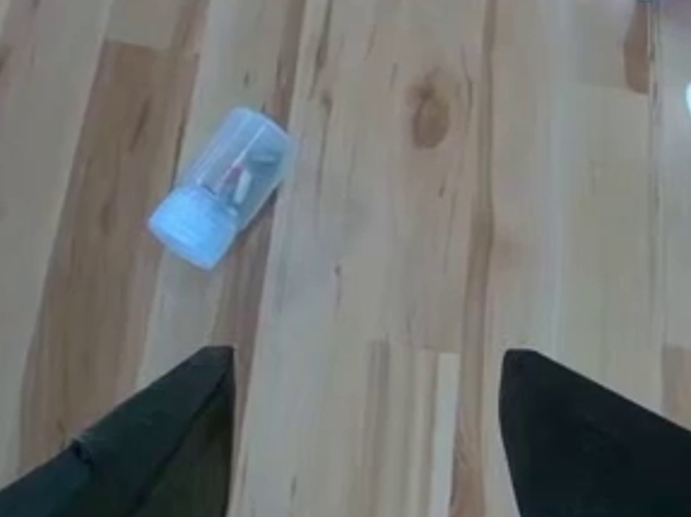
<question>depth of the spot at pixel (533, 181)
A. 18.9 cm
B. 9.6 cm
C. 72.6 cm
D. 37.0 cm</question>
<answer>D</answer>
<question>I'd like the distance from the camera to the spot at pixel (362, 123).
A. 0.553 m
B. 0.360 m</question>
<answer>B</answer>
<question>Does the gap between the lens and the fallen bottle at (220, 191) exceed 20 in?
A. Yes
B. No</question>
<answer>B</answer>
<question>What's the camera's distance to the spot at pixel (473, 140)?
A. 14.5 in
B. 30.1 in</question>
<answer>A</answer>
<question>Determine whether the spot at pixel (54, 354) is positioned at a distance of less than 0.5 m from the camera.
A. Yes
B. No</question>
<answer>A</answer>
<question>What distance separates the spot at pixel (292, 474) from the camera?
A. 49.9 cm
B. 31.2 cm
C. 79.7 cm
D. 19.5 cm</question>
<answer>B</answer>
